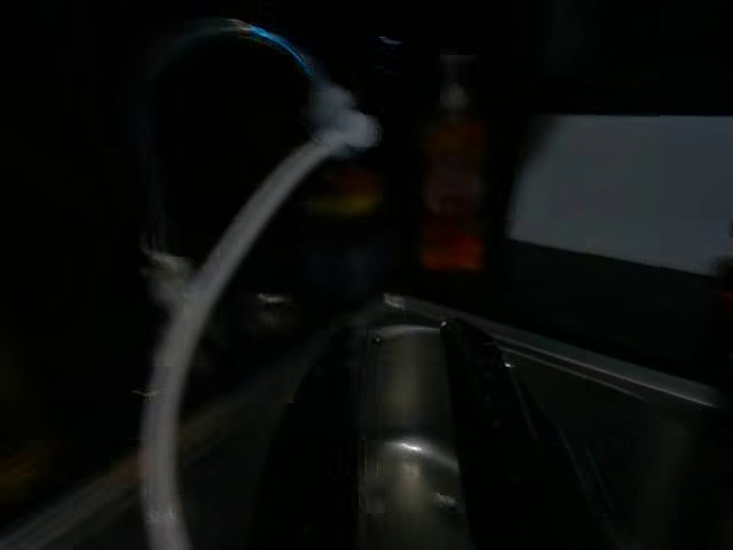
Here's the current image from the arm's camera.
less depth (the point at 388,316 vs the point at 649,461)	point at 649,461
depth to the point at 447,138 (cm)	62.7
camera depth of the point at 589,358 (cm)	49.1
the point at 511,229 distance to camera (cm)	76.7
